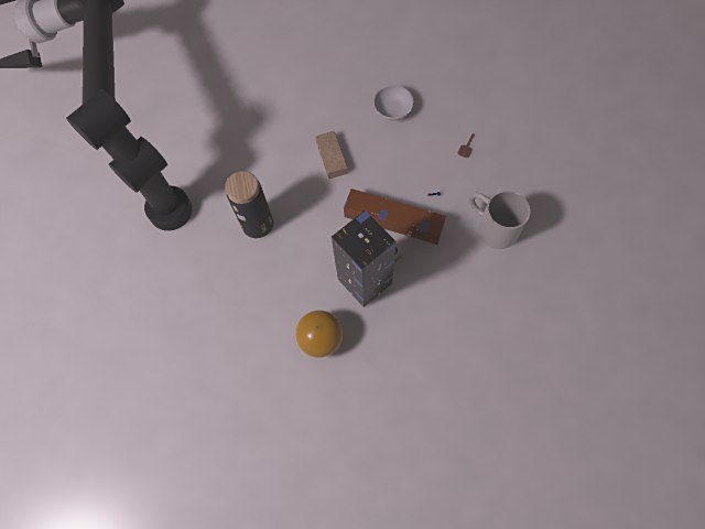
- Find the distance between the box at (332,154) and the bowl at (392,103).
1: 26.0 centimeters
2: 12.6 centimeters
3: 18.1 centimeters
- 3
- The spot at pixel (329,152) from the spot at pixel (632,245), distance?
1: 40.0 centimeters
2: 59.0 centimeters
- 2
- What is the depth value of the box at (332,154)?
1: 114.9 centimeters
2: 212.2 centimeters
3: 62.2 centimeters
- 1
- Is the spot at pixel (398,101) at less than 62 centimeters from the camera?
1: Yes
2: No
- 2
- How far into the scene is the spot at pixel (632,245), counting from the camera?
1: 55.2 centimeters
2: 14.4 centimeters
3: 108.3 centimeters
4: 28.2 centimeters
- 3
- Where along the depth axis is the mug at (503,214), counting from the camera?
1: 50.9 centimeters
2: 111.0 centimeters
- 2
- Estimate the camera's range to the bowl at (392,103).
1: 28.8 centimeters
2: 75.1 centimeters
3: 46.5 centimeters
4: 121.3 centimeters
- 4
